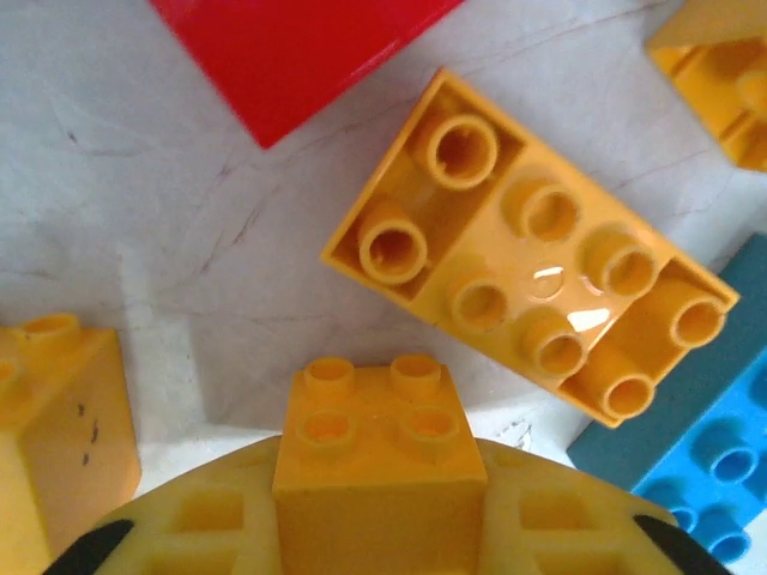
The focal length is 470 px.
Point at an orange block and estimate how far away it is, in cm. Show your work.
Position in the image: (475, 227)
Opposite edges: (481, 351), (591, 181)
Apparent size = sqrt((591 - 481)**2 + (351 - 181)**2) = 202 px
Real size ~ 3.1 cm
Depth = focal length * real size / apparent size = 470 * 3.1 / 202 = 7.2 cm
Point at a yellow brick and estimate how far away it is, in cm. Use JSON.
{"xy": [67, 442], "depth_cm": 7.3}
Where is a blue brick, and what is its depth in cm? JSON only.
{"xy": [690, 455], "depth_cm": 9.0}
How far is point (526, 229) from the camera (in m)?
0.066
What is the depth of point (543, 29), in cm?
7.7
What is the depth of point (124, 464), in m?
0.094
